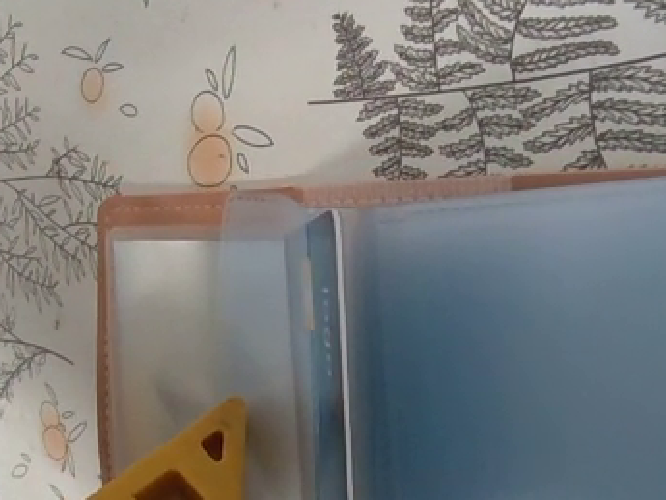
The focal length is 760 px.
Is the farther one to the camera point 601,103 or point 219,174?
point 219,174

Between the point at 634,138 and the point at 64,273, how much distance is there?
14.3 centimetres

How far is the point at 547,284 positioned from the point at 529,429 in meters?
0.021

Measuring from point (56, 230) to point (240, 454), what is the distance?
9.0 centimetres

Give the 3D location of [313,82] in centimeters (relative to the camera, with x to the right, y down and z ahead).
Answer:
(-0.4, -3.1, 14.6)

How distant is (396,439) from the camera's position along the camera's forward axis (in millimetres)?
124

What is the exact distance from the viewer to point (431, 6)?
13.0 centimetres

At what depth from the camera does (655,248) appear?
9.6 cm

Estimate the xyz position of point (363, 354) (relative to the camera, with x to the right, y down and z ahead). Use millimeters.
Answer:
(5, 18, 129)

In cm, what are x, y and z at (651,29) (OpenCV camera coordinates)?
(4.5, -3.1, 10.9)

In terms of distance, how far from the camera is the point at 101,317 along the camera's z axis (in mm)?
187

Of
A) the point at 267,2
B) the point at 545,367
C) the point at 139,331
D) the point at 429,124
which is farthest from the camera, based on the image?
the point at 139,331

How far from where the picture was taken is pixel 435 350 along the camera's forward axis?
12.0 cm

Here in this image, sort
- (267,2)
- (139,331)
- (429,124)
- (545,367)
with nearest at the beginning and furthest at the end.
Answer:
1. (545,367)
2. (429,124)
3. (267,2)
4. (139,331)

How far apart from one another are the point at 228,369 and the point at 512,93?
7.4 cm

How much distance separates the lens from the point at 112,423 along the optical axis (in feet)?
0.604

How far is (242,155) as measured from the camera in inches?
6.19

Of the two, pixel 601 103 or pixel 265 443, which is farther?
pixel 265 443

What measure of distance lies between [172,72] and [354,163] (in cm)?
5.2

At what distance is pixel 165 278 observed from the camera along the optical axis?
16.4 cm

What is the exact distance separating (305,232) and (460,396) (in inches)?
1.62

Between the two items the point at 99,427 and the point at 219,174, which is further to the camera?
the point at 99,427

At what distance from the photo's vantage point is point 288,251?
0.455ft
